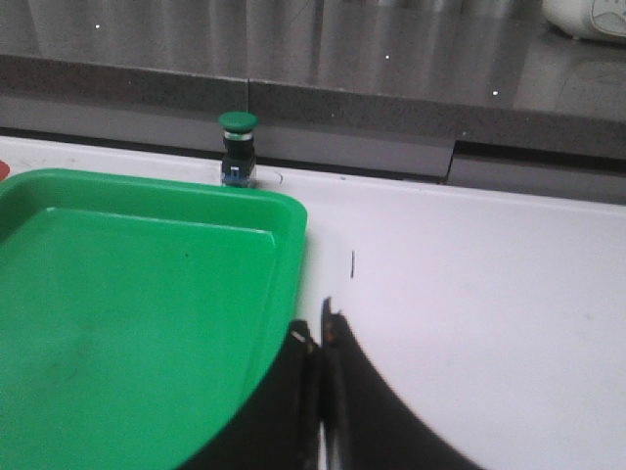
Operator: Which way must the green tray @ [149, 291] move to be centred horizontally in the photo, right or left?
Robot: Right
Operator: Down or up in the picture: which way must the green tray @ [149, 291] go to end up at the green button?
Robot: Up
Operator: Is the green button positioned to the left of the end effector?
Robot: Yes
